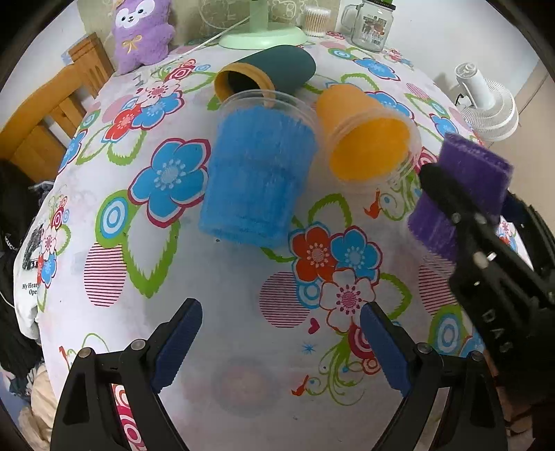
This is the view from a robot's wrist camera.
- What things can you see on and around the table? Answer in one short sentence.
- I can see blue, orange, dark green and purple cups, a floral tablecloth, a purple plush toy, a green round base, a glass jar mug, a small fan, a wooden chair and a black robotic arm.
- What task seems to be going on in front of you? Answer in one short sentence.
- Colored cups seem to be being handled or arranged on the table.
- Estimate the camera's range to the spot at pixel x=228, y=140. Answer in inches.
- About 4.1 inches.
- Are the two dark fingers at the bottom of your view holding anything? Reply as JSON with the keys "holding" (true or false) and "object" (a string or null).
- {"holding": false, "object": null}
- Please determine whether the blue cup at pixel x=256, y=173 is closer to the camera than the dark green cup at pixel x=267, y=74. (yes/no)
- Yes.
